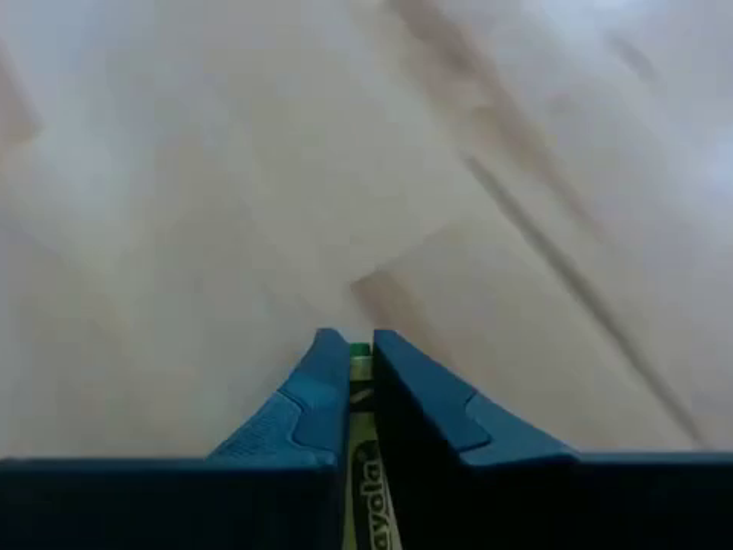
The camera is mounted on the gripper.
Work out how far the spot at <671, 26> is from the camera's viewpoint. (Unit: centimetres) No need to be exact. Say it as you would aloud. Thirteen centimetres.
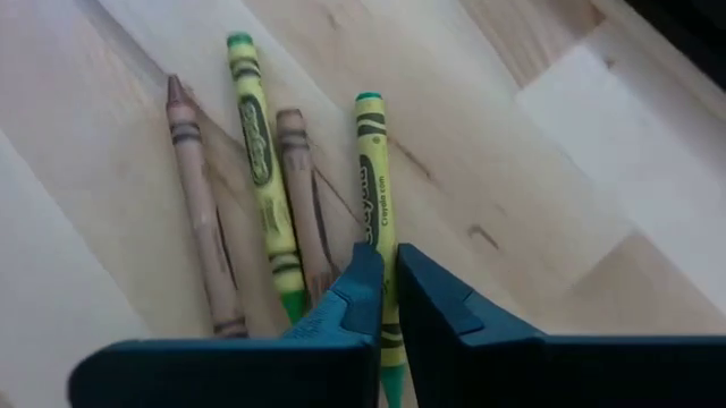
Work out how far the spot at <386, 33> is from the camera's viewpoint. (Unit: centimetres) No need to be exact. Say it as you would aloud. Eleven centimetres.
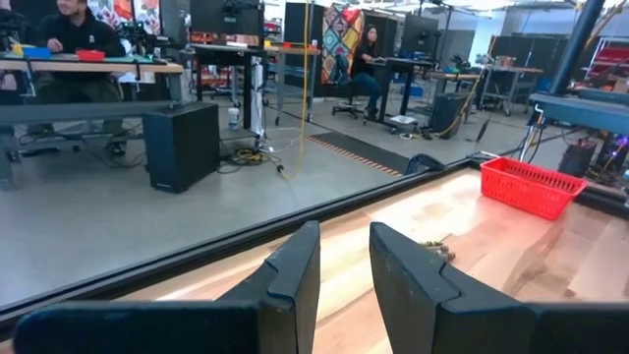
Work out how far the spot at <44, 129> is from the camera's viewpoint. (Unit: centimetres) No need to be exact. Say it as you would aloud. Two hundred forty-six centimetres.
